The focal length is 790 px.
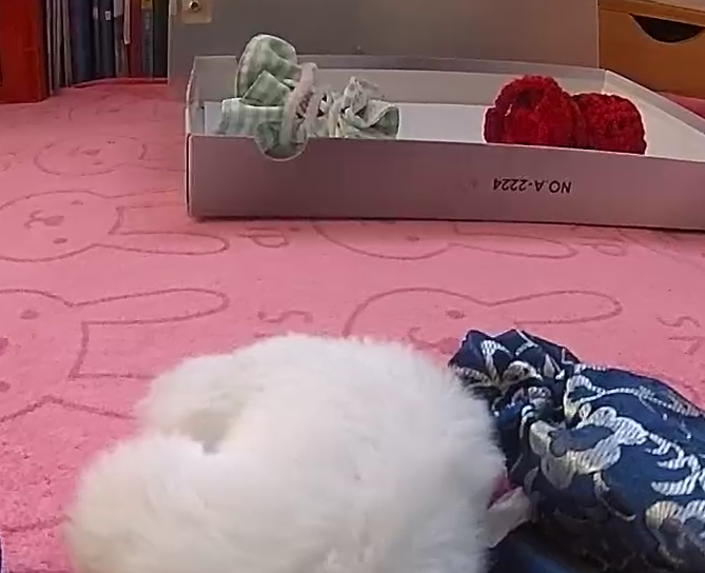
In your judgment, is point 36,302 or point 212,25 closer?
point 36,302

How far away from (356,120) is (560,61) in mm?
269

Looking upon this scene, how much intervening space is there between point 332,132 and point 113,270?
0.448 ft

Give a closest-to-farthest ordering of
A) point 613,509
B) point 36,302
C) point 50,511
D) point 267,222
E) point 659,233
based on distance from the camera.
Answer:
point 613,509, point 50,511, point 36,302, point 267,222, point 659,233

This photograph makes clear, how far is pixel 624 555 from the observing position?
10.4 cm

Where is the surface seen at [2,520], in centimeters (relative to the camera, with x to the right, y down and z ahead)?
(-7.7, 5.2, 15.7)

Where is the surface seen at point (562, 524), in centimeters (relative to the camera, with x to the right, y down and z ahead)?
(3.4, 3.7, 11.8)

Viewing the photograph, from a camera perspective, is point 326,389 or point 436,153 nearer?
point 326,389

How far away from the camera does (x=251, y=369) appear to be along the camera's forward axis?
0.14m

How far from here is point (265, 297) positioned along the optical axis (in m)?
0.26

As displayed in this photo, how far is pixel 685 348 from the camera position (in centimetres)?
25.2

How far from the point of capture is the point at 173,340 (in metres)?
0.23

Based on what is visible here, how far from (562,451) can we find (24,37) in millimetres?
514

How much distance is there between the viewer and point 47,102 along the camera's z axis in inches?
20.53

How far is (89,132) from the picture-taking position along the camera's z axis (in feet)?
1.46

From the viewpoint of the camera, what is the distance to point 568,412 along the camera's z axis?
13.3 centimetres

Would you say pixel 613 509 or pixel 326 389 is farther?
pixel 326 389

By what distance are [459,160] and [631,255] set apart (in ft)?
0.27

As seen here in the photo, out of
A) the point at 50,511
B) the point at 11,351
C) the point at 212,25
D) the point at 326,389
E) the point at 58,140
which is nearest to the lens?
the point at 326,389

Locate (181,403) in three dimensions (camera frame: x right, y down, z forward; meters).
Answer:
(-0.029, 0.020, 0.132)

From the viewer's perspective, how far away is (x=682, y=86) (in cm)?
61.4

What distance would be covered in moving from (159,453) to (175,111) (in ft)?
1.34
